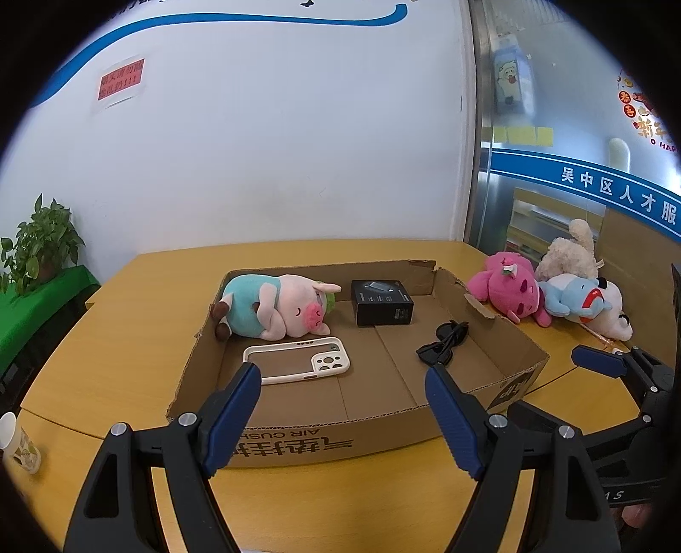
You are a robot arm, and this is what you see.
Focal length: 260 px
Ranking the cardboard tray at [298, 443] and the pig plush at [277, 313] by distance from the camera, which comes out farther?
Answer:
The pig plush
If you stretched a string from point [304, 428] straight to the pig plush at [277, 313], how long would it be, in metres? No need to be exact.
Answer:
Approx. 0.21 m
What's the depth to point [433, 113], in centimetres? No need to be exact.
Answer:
Approx. 79 cm
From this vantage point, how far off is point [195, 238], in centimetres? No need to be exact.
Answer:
Approx. 83 cm
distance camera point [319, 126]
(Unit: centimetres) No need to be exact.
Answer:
Approx. 75 cm
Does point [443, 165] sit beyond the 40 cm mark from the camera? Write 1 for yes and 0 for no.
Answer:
1
